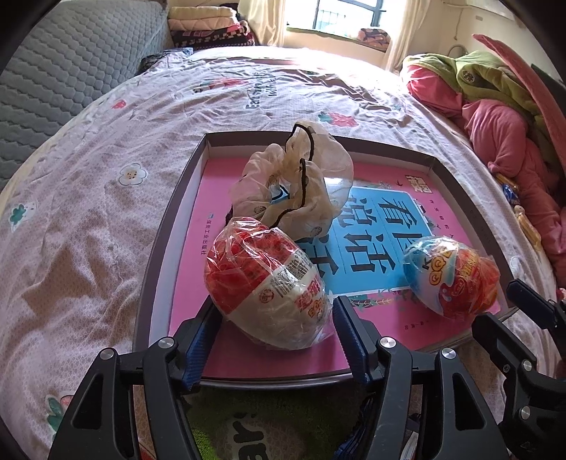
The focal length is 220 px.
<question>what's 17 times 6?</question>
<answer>102</answer>
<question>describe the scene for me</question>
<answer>A shallow pink and blue tray with printed Chinese characters sits on a patterned bedspread, holding two shiny plastic-wrapped packets and a sheer beige fabric piece. Black gripper parts show along the bottom and right edges. Folded bedding and a curtained window are in the background.</answer>
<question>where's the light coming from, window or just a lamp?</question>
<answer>Mostly daylight from the window</answer>
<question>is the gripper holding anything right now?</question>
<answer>No, the black gripper fingers aren't closed on anything.</answer>
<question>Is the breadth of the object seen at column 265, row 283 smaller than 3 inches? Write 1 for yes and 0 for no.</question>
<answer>1</answer>
